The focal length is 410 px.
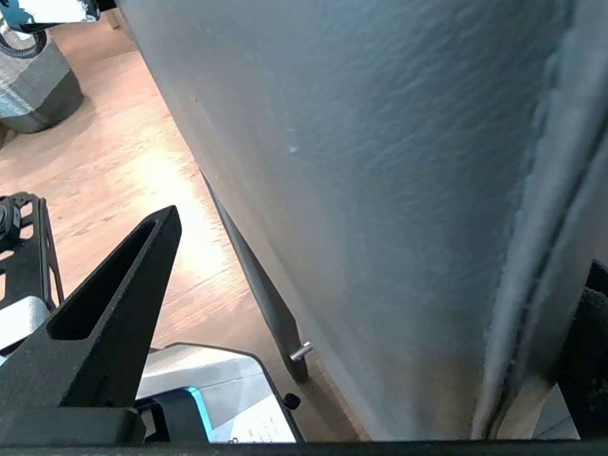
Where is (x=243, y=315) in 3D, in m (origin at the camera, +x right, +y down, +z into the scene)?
(-0.133, 0.192, 0.890)

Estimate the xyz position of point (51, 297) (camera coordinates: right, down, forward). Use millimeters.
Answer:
(-278, 77, 444)

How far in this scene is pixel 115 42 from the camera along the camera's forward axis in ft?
7.285

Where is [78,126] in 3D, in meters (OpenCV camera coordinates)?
(-0.930, -0.416, 1.663)

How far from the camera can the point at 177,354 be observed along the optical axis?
616mm

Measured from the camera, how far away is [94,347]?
0.241ft

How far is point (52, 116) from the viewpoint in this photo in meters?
1.690

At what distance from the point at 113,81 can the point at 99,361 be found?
6.931ft

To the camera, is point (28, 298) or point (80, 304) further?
point (28, 298)

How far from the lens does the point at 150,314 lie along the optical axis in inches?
3.83

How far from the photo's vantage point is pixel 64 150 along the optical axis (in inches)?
61.27

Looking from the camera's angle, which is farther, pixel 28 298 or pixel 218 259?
pixel 218 259

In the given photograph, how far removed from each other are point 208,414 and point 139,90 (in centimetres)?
159.1

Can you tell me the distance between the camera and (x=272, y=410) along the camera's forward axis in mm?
533

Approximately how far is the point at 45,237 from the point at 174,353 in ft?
0.814

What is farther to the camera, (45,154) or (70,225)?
(45,154)

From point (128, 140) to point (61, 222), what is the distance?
1.297ft

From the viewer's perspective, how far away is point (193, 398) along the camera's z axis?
55.8 centimetres

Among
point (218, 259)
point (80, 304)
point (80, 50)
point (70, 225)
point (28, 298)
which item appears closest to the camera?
point (80, 304)

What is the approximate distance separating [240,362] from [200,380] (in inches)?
2.40

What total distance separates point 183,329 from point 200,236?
0.877 feet

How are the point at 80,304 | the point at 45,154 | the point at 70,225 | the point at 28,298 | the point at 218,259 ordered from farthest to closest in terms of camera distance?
1. the point at 45,154
2. the point at 70,225
3. the point at 218,259
4. the point at 28,298
5. the point at 80,304

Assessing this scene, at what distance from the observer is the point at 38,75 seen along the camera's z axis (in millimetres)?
1600
